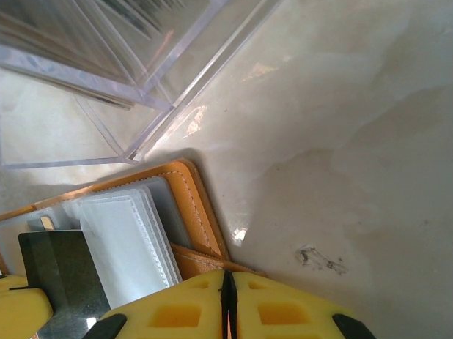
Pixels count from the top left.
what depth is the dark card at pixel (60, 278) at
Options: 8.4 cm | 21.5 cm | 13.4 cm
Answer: 13.4 cm
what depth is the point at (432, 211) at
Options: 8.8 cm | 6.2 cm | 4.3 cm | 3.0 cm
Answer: 6.2 cm
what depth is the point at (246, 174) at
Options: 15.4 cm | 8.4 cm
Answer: 8.4 cm
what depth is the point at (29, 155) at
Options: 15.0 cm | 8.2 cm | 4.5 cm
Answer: 15.0 cm
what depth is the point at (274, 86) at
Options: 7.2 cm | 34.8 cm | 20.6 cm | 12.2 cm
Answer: 7.2 cm
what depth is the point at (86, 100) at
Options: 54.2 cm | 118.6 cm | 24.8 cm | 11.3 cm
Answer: 11.3 cm
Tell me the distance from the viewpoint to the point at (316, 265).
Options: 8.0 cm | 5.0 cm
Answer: 8.0 cm
